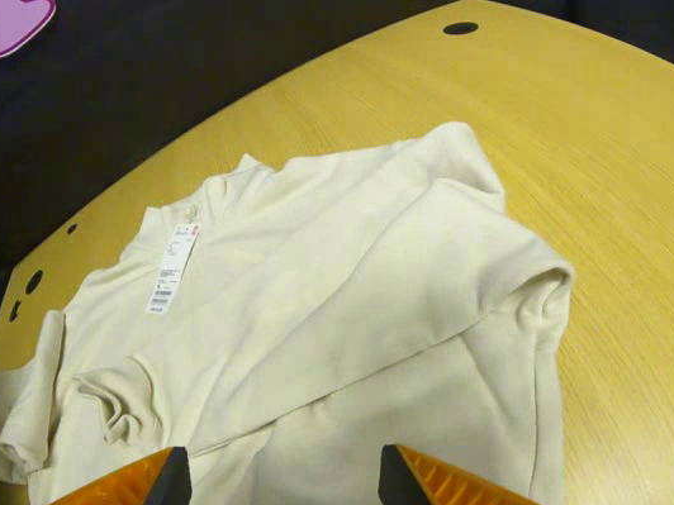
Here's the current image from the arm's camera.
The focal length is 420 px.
How far is the cream garment at (341,349) located from the white tag at (172,268)?
A) 10 centimetres
B) 25 centimetres
C) 16 centimetres
D) 6 centimetres
=> B
What's the depth to the white tag at (172,268)?
A) 67 centimetres
B) 40 centimetres
=> B
How far does the camera sit from the spot at pixel (85,327)?
A) 71 centimetres
B) 24 centimetres
C) 41 centimetres
D) 14 centimetres
=> C
In the actual world, the spot at pixel (616,265) is how far from the spot at pixel (534,376)?
A) 11 centimetres
B) 7 centimetres
C) 16 centimetres
D) 5 centimetres
=> A
Next, the distance between the spot at pixel (346,153) and the spot at pixel (361,144). A rough figure will do.
=> 3 centimetres
